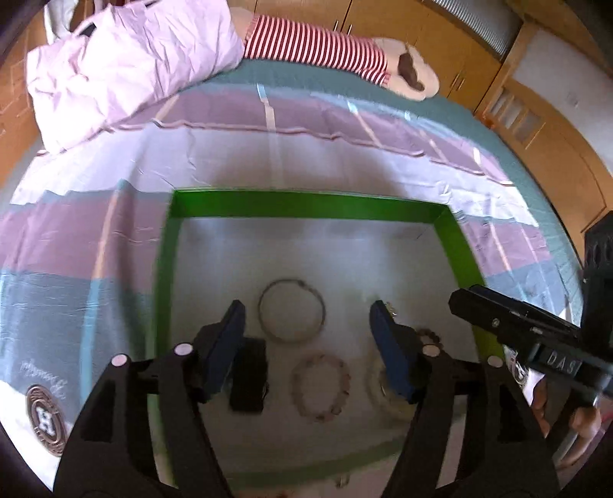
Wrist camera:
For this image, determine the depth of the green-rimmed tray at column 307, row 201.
approx. 0.189 m
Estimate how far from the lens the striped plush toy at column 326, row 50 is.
approx. 0.600 m
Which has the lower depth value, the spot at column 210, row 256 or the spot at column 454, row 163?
the spot at column 210, row 256
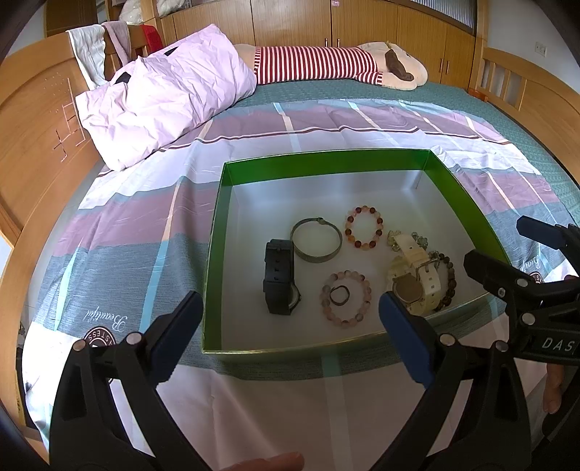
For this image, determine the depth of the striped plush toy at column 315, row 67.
approx. 0.713 m
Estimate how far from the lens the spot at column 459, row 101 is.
approx. 0.703 m
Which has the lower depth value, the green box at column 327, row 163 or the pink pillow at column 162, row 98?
the green box
